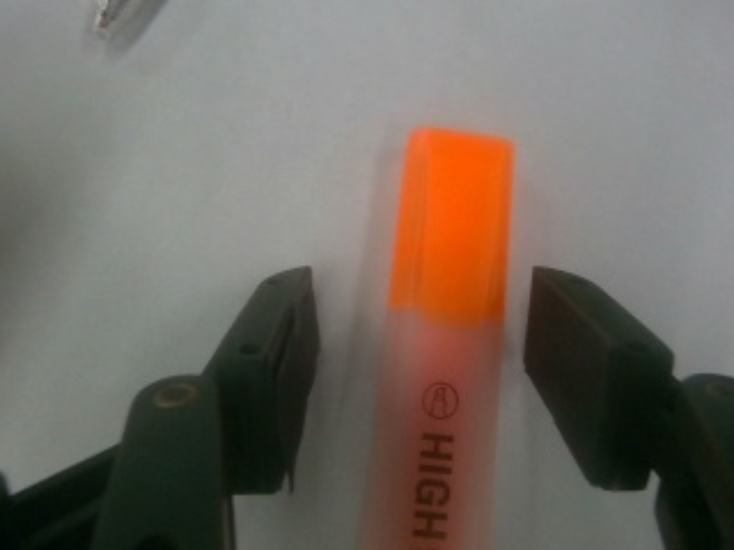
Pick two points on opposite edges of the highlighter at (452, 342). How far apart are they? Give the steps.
Actual span ≈ 2.4 cm
Endpoints: (385, 338), (502, 345)
Apparent span = √((502 - 385)² + (345 - 338)²) = 117 px
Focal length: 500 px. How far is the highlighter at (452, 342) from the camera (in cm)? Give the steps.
Distance = focal length × actual span / apparent span = 500 × 2.4 / 117 = 10.3 cm
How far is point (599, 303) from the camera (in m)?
0.08
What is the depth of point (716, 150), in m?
0.13
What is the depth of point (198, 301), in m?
0.11
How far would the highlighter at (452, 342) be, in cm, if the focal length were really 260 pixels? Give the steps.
Distance = focal length × actual span / apparent span = 260 × 2.4 / 117 = 5.3 cm
